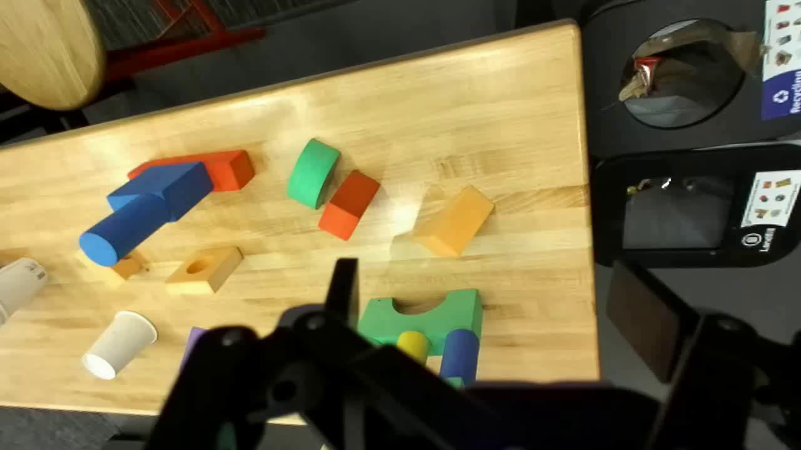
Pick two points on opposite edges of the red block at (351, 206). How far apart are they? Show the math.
Actual size ~ 3.6 cm
Edge pixels: (333, 196), (363, 213)
Apparent size = sqrt((363 - 333)**2 + (213 - 196)**2) = 34 px
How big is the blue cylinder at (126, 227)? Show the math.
Actual size ~ 8.4 cm
Edge pixels: (88, 256), (164, 201)
Apparent size = sqrt((164 - 88)**2 + (256 - 201)**2) = 94 px
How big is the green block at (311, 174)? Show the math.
Actual size ~ 7.1 cm
Edge pixels: (301, 202), (323, 143)
Apparent size = sqrt((323 - 301)**2 + (202 - 143)**2) = 63 px
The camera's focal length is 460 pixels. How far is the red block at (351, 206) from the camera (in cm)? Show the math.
Distance from the camera = focal length * actual size / apparent size = 460 * 3.6 / 34 = 48.7 cm
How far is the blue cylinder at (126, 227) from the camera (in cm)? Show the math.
Distance from the camera = focal length * actual size / apparent size = 460 * 8.4 / 94 = 41.1 cm
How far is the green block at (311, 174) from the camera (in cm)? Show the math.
Distance from the camera = focal length * actual size / apparent size = 460 * 7.1 / 63 = 51.8 cm
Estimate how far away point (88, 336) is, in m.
0.848
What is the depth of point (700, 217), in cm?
98.4
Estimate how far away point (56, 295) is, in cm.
80.2
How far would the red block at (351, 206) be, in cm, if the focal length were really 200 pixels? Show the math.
Distance from the camera = focal length * actual size / apparent size = 200 * 3.6 / 34 = 21.2 cm
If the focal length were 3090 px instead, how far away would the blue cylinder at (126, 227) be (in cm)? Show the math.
Distance from the camera = focal length * actual size / apparent size = 3090 * 8.4 / 94 = 276.1 cm
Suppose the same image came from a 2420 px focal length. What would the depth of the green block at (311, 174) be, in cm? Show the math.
Distance from the camera = focal length * actual size / apparent size = 2420 * 7.1 / 63 = 272.7 cm
